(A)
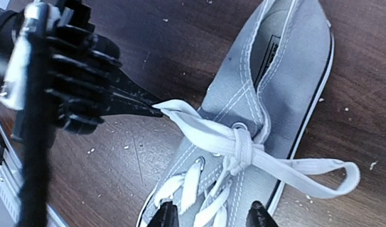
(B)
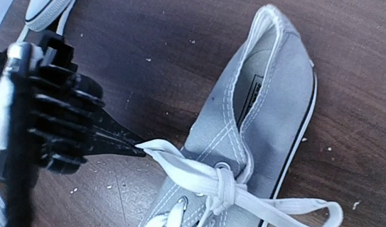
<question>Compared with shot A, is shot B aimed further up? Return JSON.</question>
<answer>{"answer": "yes"}</answer>
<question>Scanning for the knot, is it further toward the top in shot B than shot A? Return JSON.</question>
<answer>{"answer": "no"}</answer>
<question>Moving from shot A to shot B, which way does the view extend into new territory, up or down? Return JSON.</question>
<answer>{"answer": "up"}</answer>
